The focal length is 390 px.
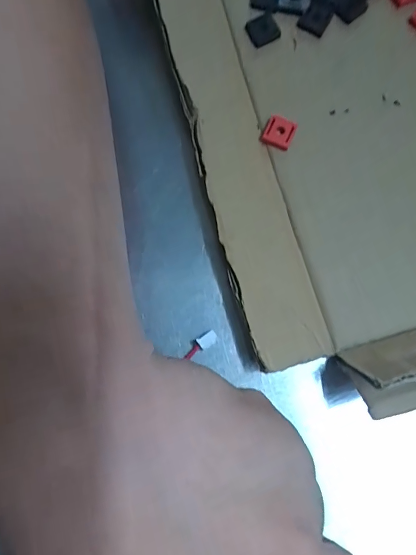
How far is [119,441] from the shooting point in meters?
0.097

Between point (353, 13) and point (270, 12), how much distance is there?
4.3 centimetres

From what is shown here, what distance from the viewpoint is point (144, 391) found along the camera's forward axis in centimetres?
10.4

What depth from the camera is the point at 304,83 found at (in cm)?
18.7

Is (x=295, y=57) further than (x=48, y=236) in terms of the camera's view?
Yes

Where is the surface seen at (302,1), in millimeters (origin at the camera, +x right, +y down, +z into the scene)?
(47, -136, 194)

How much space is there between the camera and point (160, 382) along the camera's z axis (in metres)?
0.107

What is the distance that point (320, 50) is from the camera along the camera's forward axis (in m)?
0.194

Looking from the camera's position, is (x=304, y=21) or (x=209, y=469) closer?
(x=209, y=469)

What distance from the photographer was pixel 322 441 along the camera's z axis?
0.393m

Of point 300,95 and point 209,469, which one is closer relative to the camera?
point 209,469

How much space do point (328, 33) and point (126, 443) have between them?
0.204 metres

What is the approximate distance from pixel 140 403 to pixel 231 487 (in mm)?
31

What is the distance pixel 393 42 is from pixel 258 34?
0.069 metres

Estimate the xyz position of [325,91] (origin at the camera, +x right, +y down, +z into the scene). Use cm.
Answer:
(5.6, -8.8, 18.7)

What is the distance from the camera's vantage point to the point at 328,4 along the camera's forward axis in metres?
0.195

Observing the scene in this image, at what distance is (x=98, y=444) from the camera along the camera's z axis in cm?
9.5

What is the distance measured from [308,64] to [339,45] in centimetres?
2.1

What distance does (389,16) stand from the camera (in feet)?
0.651

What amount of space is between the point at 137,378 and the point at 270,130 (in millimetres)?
130

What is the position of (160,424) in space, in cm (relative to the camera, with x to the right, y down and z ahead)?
(-1.2, 3.8, 10.2)
